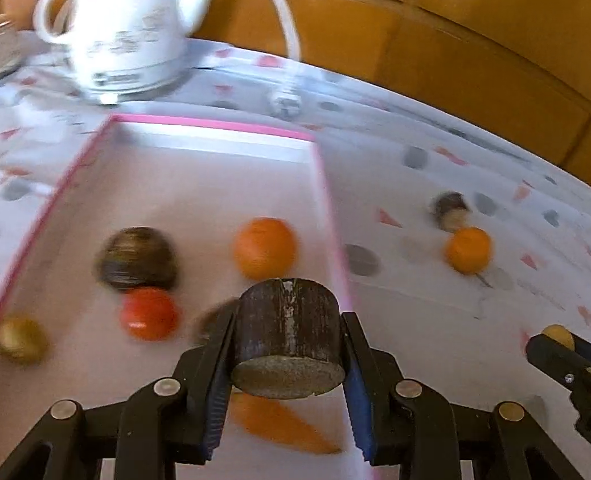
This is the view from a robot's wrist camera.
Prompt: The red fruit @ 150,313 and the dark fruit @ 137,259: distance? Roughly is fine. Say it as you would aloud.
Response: thirty-three millimetres

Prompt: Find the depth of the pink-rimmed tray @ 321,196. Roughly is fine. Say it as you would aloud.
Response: two hundred fifty-one millimetres

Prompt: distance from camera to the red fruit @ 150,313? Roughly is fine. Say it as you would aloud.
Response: one hundred fifty-nine millimetres

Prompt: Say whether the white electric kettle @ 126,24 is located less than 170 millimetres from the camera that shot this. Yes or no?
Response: no

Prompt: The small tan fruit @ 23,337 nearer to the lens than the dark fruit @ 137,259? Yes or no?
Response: yes

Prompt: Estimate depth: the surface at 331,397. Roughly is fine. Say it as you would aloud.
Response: one hundred seventy-two millimetres

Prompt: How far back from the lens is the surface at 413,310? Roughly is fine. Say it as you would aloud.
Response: two hundred thirty-one millimetres

